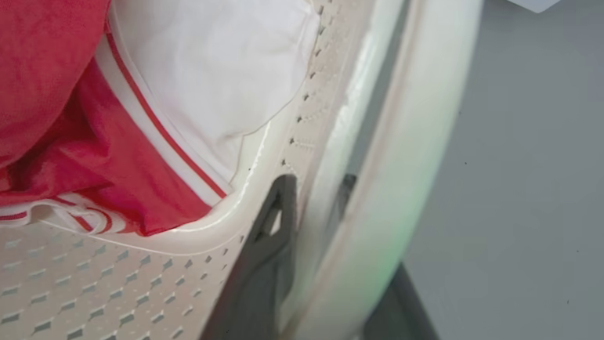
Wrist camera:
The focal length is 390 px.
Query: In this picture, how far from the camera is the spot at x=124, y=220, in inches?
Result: 9.7 inches.
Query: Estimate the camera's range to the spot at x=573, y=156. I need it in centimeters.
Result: 42.1 centimeters.
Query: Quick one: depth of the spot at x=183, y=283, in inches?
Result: 8.2 inches.
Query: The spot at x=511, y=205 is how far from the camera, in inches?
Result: 16.4 inches.
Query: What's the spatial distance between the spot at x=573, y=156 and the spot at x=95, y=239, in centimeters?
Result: 47.0 centimeters.
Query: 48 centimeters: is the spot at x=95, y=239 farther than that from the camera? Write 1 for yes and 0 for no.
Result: 0
